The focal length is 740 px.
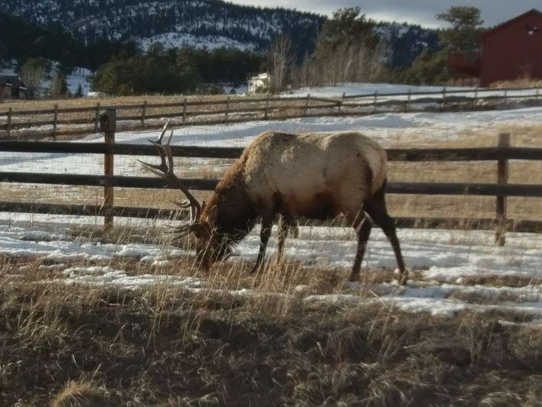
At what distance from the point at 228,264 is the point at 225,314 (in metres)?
1.90

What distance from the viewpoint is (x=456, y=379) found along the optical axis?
4824 mm

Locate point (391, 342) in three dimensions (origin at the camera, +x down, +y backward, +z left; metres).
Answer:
(0.97, -5.17, -0.84)

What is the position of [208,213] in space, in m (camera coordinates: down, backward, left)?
(0.10, -7.89, 0.66)

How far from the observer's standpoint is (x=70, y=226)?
30.9ft

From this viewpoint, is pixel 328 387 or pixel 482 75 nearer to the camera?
pixel 328 387

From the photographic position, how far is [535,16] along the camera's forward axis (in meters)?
47.2

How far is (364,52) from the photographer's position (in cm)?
5591

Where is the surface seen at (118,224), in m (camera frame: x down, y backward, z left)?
(0.26, -9.47, 1.93)

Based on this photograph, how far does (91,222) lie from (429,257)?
4.43 metres

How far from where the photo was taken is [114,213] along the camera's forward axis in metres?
9.66

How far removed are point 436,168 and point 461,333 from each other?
1193 cm

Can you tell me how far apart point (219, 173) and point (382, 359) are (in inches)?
442

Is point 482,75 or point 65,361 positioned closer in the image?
point 65,361

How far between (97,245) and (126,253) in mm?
645

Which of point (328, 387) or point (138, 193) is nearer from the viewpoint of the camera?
point (328, 387)

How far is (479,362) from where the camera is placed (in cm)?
498

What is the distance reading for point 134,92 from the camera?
57041 mm

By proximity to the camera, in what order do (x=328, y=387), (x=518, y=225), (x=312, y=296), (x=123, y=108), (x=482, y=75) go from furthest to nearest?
1. (x=482, y=75)
2. (x=123, y=108)
3. (x=518, y=225)
4. (x=312, y=296)
5. (x=328, y=387)

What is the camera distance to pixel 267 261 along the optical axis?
759cm

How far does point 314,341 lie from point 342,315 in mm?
417

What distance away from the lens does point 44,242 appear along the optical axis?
8.54m

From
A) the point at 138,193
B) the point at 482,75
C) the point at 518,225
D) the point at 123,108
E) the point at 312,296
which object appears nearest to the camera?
the point at 312,296
